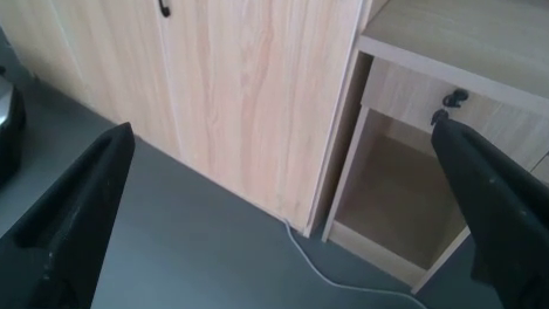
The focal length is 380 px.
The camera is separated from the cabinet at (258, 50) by 69 centimetres.
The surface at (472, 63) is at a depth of 55 centimetres.
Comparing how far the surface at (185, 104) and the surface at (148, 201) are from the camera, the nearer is the surface at (185, 104).
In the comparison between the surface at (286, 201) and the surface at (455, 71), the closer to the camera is the surface at (455, 71).
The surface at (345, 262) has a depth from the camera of 102 centimetres.
